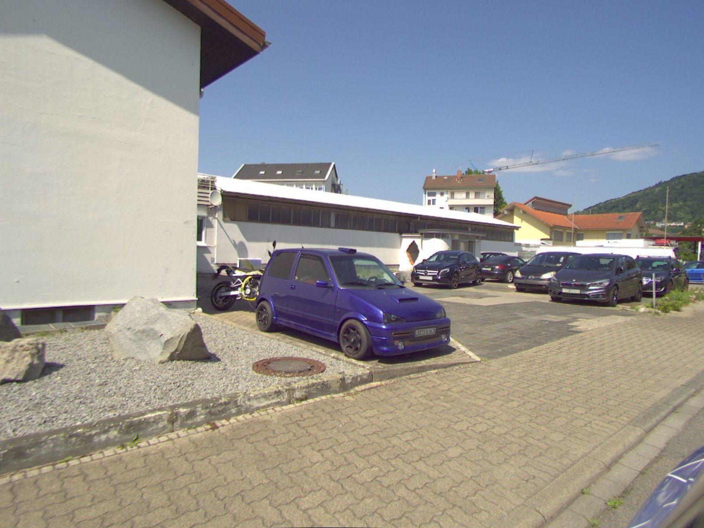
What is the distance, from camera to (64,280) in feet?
22.2

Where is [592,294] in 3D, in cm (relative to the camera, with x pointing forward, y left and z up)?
(1332, -710, -86)

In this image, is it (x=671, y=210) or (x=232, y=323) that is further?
(x=671, y=210)

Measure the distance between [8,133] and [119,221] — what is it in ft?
6.34

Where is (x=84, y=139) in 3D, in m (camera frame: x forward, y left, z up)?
(6.85, 4.34, 1.94)

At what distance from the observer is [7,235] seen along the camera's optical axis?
6.21 meters

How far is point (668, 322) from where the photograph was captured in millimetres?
10004

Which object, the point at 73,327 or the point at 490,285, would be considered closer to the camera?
the point at 73,327

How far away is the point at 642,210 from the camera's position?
59996 millimetres

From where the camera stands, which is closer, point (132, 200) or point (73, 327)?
point (73, 327)

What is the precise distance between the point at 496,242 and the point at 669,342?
1080 inches

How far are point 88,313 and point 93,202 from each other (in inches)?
70.0

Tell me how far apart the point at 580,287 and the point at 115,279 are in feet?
41.1

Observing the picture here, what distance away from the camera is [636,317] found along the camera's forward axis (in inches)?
414

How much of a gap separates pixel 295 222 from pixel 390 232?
6900 millimetres

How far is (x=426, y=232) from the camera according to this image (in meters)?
24.7

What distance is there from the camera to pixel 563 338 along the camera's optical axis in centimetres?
764

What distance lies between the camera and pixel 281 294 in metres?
6.85

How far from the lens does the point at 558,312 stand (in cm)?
1108

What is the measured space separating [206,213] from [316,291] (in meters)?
13.7

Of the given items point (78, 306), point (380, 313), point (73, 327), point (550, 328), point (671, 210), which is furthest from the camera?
point (671, 210)

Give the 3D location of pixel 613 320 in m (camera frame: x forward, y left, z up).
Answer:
(9.84, -5.69, -1.18)

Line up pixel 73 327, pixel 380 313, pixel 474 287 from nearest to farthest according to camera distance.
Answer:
1. pixel 380 313
2. pixel 73 327
3. pixel 474 287
